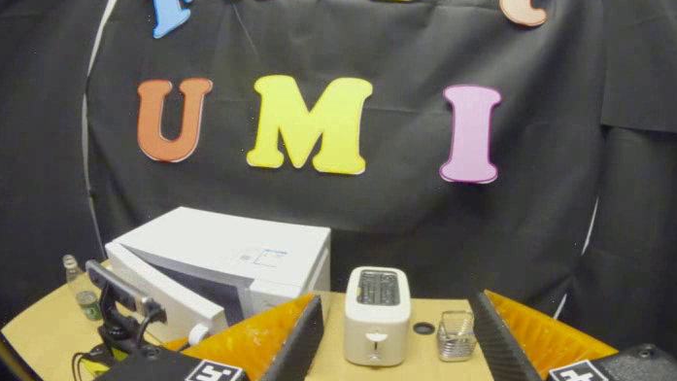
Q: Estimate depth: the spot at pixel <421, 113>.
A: It's about 82.6 centimetres away.
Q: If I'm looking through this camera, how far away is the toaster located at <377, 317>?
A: Roughly 52.0 centimetres.
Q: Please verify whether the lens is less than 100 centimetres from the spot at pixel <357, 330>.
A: yes
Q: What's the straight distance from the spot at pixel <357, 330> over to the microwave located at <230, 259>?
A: It's about 27.2 centimetres.
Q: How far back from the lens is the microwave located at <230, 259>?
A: Estimated at 53.0 centimetres.
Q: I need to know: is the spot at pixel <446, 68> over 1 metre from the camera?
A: no
